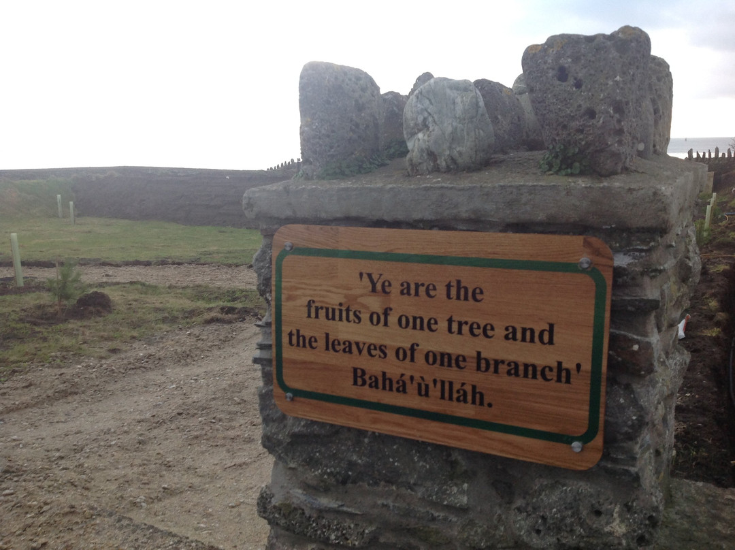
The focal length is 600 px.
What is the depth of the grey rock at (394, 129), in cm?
258.0
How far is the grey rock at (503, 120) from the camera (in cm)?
236.9
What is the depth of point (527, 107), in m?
2.45
